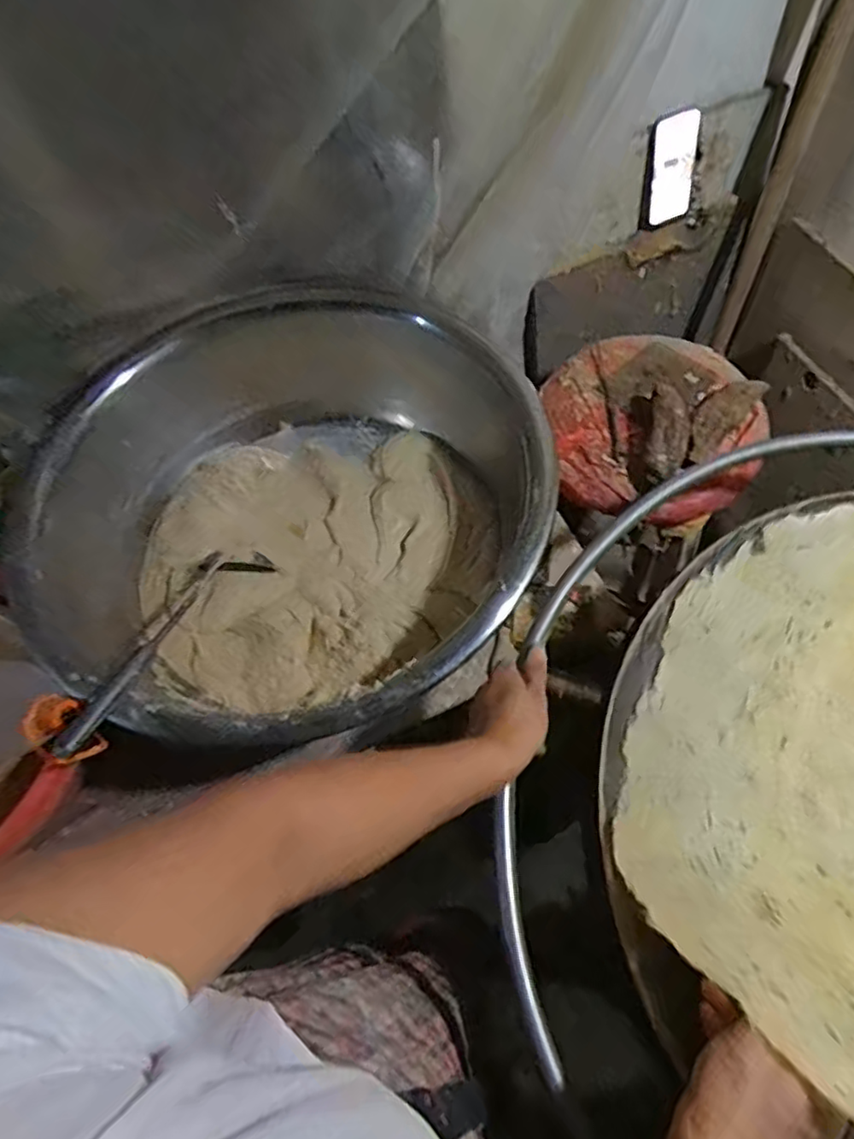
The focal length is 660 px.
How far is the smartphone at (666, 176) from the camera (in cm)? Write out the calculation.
Edge pixels: (679, 110), (664, 226)
Real size parallel to the image plane ~ 17.6 cm
Apparent size = sqrt((679 - 664)**2 + (226 - 110)**2) = 117 px
Depth = focal length * real size / apparent size = 660 * 17.6 / 117 = 99.3 cm
